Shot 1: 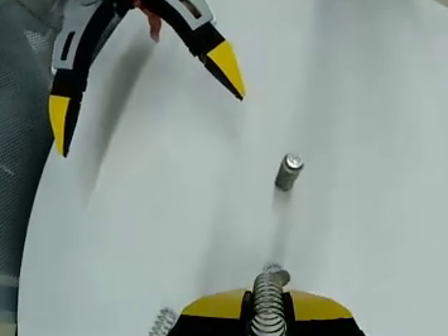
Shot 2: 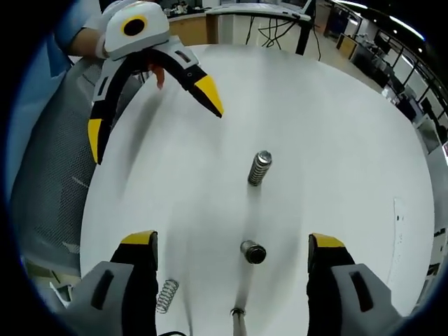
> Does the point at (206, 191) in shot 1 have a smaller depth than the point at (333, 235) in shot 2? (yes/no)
no
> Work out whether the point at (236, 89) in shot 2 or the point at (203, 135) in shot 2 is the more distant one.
the point at (236, 89) in shot 2
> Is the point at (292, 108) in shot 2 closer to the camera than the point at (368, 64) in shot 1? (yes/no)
yes
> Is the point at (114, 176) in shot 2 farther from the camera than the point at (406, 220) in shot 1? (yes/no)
no
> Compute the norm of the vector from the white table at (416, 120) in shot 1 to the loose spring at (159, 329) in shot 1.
0.342 meters
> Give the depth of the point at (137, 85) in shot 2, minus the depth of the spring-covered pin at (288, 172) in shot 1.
0.071 meters
